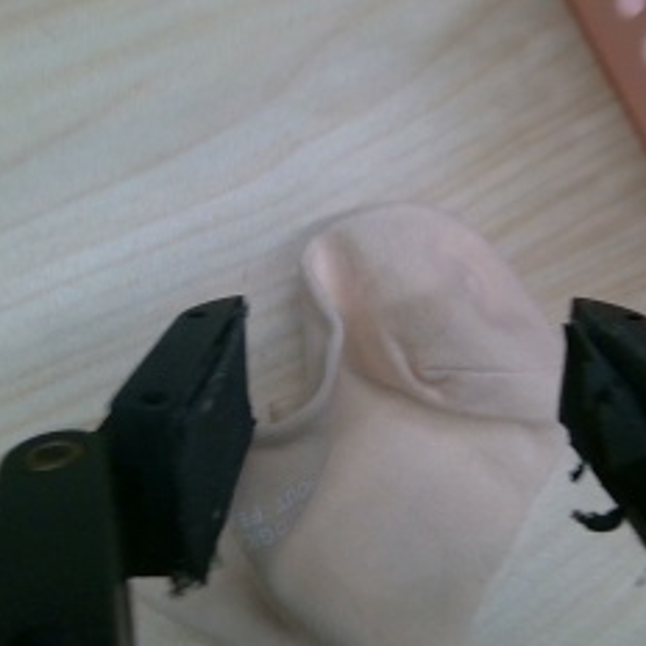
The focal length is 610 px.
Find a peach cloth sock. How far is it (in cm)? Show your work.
Position in the image: (391, 485)
Edge pixels: (295, 412), (527, 506)
Apparent size = sqrt((527 - 295)^2 + (506 - 412)^2) = 250 px
True size ≈ 6.3 cm
Depth = focal length * true size / apparent size = 610 * 6.3 / 250 = 15.4 cm
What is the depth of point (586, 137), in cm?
17.2
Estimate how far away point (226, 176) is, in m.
0.155
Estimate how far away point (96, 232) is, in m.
0.148
